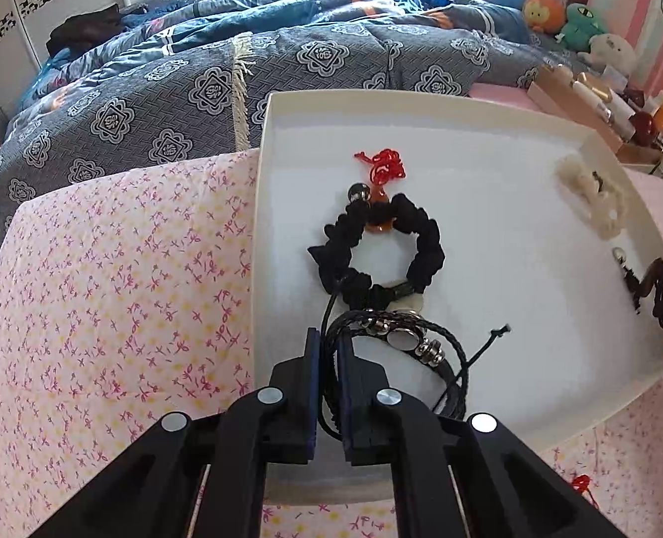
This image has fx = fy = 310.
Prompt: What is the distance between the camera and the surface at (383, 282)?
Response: 160 mm.

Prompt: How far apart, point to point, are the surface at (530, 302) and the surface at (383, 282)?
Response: Roughly 93 mm in a straight line.

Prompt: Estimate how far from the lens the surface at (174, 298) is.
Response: Roughly 154 mm from the viewpoint.

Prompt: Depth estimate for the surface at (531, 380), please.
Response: It's 134 mm away.

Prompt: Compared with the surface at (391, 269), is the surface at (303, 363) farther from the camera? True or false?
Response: false

